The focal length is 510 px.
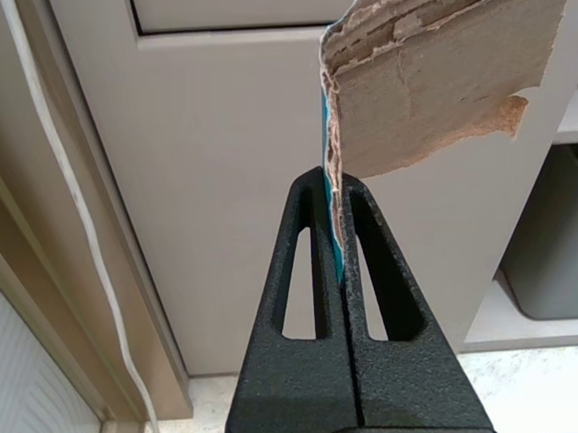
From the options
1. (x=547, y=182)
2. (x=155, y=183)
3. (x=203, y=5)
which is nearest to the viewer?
(x=203, y=5)

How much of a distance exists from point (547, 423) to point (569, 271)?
225mm

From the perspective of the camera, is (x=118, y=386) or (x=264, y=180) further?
(x=118, y=386)

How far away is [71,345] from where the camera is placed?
555 millimetres

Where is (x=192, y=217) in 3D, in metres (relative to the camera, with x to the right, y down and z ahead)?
(-0.099, 0.001, 0.525)

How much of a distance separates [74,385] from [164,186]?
0.277 m

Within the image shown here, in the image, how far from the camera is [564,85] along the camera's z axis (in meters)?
0.420

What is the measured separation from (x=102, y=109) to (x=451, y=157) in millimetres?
310

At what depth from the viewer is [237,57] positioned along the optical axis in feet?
1.274

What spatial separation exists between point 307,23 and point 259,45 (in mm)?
41

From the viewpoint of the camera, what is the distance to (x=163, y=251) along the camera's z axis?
0.565m

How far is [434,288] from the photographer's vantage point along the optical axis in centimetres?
63.0

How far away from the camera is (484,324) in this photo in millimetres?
788

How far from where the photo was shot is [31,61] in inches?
12.16

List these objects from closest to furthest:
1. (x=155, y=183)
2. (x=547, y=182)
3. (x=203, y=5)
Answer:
1. (x=203, y=5)
2. (x=155, y=183)
3. (x=547, y=182)

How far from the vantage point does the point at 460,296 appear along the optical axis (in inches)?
25.34

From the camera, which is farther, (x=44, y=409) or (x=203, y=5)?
(x=44, y=409)

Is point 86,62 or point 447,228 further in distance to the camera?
point 447,228

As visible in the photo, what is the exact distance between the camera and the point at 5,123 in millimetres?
362

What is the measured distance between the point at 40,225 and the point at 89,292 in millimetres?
118

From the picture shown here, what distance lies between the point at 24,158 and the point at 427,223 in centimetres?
38.2

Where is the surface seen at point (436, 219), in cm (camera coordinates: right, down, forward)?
(15.3, 0.3, 53.6)

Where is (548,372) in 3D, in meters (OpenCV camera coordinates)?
(0.394, 0.237, 0.782)
